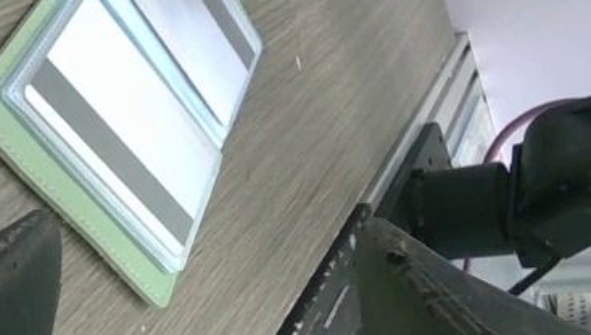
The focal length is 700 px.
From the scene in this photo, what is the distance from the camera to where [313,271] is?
0.367 meters

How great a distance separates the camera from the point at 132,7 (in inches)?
9.97

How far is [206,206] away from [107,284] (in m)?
0.054

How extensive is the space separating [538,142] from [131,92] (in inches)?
11.25

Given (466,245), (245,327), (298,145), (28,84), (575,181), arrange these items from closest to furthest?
(28,84) < (245,327) < (298,145) < (575,181) < (466,245)

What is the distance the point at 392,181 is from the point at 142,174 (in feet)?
0.898

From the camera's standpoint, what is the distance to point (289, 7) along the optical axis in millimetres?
393

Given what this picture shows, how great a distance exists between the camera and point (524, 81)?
0.749 m

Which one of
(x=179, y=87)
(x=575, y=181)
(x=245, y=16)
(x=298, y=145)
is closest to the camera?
(x=179, y=87)

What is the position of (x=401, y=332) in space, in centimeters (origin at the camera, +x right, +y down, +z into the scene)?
(1.6, 2.6, 11.3)

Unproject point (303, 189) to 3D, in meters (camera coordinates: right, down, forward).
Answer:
(0.003, 0.011, 0.374)

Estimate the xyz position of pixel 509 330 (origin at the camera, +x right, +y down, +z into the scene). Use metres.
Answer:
(0.025, 0.019, 0.085)

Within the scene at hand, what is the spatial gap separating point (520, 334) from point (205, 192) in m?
0.199

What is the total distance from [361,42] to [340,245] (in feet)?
0.501

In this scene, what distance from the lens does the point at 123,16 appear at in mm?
248

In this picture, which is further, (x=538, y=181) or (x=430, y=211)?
(x=430, y=211)

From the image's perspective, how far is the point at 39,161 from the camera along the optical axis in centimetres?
20.7

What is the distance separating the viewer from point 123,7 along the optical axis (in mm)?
249

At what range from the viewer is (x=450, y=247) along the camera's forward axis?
1.549ft

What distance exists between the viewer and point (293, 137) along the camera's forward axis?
373mm

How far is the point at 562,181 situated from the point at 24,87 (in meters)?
0.317

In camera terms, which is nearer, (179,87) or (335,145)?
(179,87)
